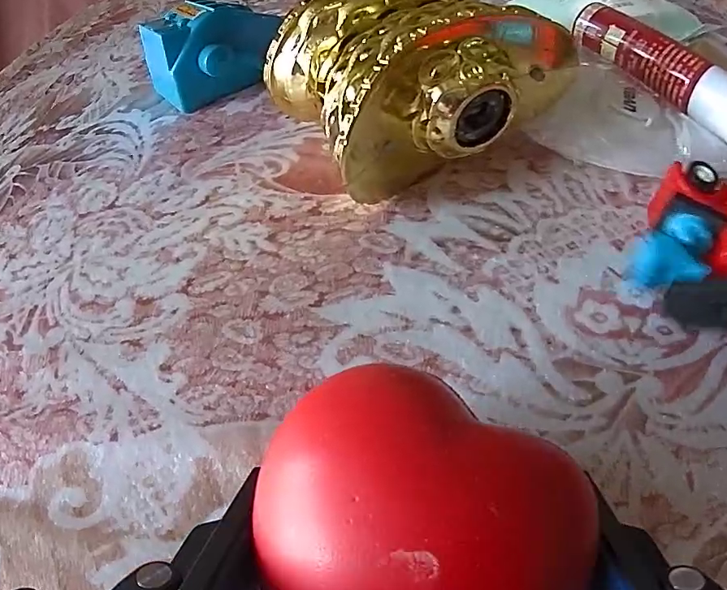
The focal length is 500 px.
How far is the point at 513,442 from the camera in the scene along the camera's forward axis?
8.1 cm

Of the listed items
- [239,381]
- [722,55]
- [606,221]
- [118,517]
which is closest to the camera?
[118,517]

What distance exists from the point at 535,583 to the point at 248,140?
21.8cm

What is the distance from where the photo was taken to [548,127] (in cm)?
19.6

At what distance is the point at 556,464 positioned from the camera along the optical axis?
0.08 metres

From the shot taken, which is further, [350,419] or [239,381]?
[239,381]

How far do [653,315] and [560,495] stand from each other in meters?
0.10

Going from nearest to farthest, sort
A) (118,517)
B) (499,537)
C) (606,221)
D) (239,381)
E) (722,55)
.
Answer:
(499,537) < (118,517) < (239,381) < (606,221) < (722,55)

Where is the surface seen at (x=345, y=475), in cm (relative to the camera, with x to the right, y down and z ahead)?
(-0.3, 2.9, 7.6)

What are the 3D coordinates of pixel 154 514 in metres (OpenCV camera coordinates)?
(-0.058, 0.057, 0.117)

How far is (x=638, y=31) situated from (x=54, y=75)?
1.429ft

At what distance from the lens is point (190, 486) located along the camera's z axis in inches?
4.83

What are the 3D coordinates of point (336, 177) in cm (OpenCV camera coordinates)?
(-1.2, -4.9, 20.5)

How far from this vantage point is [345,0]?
174 millimetres

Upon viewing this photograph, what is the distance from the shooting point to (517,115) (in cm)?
18.6

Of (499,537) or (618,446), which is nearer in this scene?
(499,537)

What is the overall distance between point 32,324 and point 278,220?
10.8 cm

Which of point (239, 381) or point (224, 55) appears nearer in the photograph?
point (239, 381)

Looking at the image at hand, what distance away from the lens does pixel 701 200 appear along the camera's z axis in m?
0.15

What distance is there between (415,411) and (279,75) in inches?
6.38

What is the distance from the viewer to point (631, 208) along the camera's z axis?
187 millimetres

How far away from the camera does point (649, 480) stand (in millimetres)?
112

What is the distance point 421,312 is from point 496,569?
9.7 cm
